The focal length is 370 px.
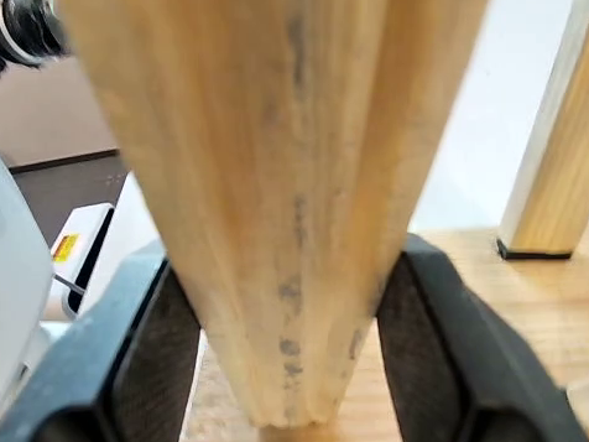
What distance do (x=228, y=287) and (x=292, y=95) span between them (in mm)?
41

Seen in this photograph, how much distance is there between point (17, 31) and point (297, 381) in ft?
1.31

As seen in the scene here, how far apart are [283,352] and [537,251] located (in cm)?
18.0

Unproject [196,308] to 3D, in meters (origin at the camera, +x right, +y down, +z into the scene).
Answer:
(-0.021, 0.019, 0.082)

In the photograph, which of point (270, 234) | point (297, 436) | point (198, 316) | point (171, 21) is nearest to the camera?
point (171, 21)

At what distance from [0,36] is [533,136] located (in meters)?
0.43

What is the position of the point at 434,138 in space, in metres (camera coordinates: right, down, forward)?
(0.021, -0.012, 0.055)

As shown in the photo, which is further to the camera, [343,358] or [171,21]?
[343,358]

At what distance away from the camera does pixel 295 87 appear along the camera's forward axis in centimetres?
4.7

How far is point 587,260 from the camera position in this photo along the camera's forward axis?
0.670 feet

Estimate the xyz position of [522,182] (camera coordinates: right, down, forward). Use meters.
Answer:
(0.121, -0.020, 0.196)

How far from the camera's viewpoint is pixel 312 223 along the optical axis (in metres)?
0.06

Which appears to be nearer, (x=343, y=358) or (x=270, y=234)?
(x=270, y=234)

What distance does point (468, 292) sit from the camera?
0.07m

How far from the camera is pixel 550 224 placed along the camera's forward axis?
0.20 metres

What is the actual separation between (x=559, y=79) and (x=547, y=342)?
12.1 cm

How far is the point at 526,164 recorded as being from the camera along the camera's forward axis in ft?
0.63

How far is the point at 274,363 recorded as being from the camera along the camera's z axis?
0.10 meters

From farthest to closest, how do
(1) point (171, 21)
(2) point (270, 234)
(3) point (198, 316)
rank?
(3) point (198, 316)
(2) point (270, 234)
(1) point (171, 21)

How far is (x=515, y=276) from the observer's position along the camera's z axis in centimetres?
20.5

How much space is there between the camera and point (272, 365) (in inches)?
4.00

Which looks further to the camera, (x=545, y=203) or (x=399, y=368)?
(x=545, y=203)

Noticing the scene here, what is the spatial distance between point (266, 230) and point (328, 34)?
0.104 ft
